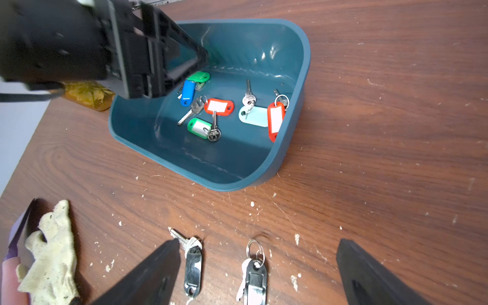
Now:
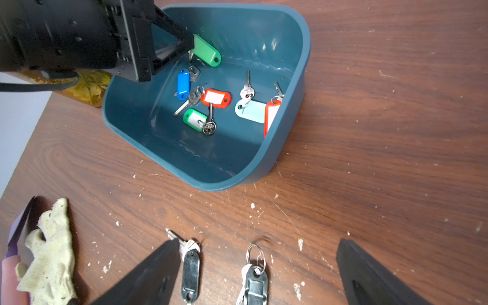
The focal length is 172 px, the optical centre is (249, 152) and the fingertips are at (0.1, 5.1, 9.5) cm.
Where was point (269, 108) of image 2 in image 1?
[270, 113]
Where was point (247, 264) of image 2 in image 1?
[247, 259]
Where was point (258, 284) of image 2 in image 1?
[257, 277]
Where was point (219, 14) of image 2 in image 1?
[220, 29]
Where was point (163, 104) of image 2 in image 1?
[166, 114]
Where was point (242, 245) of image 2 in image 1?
[243, 241]
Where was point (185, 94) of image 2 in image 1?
[188, 101]
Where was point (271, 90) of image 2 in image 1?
[271, 96]
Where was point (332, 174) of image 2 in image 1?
[325, 174]
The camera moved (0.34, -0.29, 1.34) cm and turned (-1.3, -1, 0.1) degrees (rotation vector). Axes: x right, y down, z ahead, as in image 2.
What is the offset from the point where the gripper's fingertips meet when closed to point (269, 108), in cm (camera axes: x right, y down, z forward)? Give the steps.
Same point in image 1: (270, 113)
Lens distortion: small
Without the rotation = (270, 113) rotated by (1.3, 1, -0.1) degrees = (273, 109)
Parallax in x = 273 - 269 = 4 px, too small to triangulate
Depth ≈ 20.1 cm
Right of the camera ≈ 2.3 cm
Down from the camera ≈ -4.8 cm
Offset = (right, down, depth) - fingertips = (2.3, -4.8, 20.1) - (0.1, 5.1, 9.5) = (2.2, -9.9, 10.6) cm
Between the fingers? no
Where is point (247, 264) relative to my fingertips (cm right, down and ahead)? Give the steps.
Same point in image 1: (247, 259)
Lens distortion: small, but non-square pixels can throw off triangulation
Depth ≈ 17.0 cm
Right of the camera ≈ -0.2 cm
Down from the camera ≈ 10.4 cm
Offset = (right, down, depth) - fingertips = (-0.2, 10.4, 17.0) - (0.1, 5.1, 9.5) = (-0.3, 5.3, 7.5) cm
Between the fingers? no
